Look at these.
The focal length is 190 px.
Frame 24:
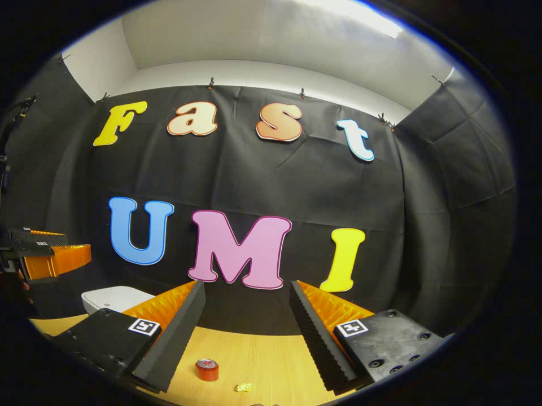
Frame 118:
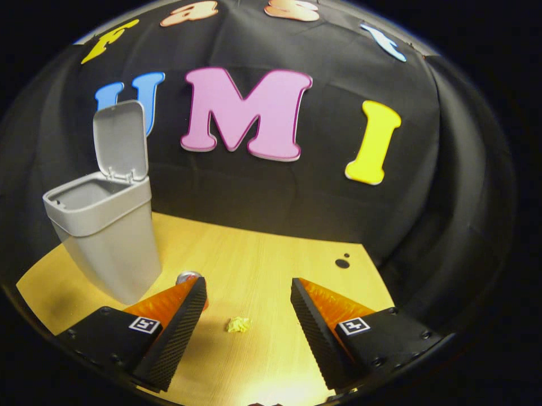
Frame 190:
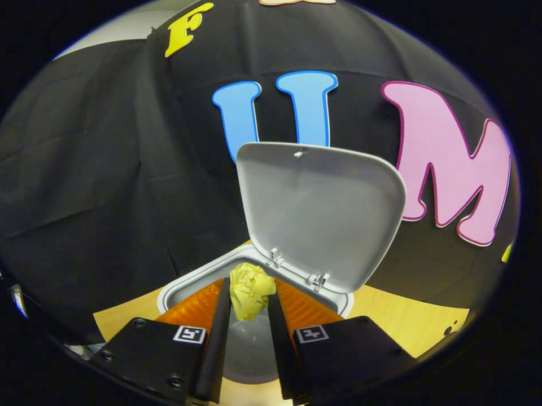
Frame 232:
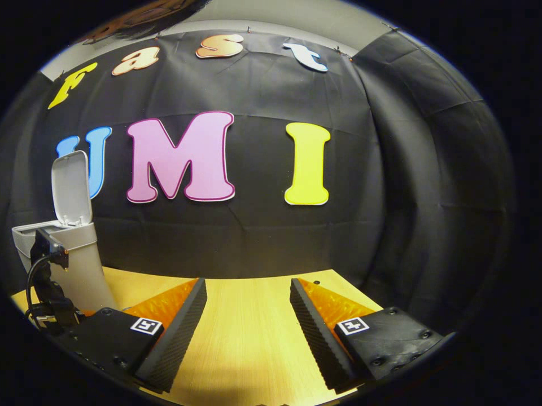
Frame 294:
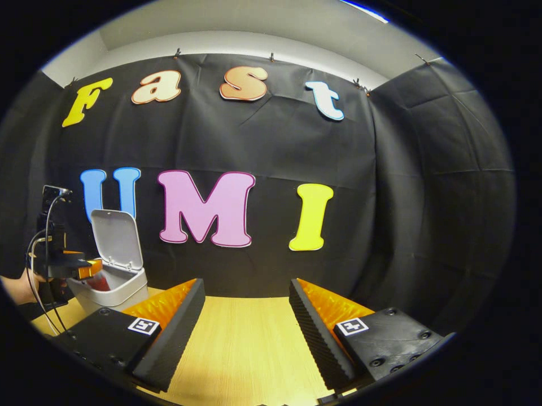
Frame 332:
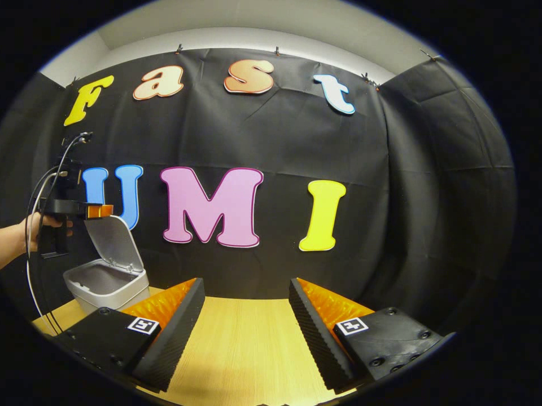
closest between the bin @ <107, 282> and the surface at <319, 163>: the bin @ <107, 282>
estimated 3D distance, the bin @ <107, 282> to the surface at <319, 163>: 0.855 m
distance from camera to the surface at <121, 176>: 0.489 m
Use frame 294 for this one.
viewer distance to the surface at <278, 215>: 0.655 m
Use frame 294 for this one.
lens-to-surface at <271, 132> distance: 0.644 m
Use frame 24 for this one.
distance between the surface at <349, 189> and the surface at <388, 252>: 0.376 m
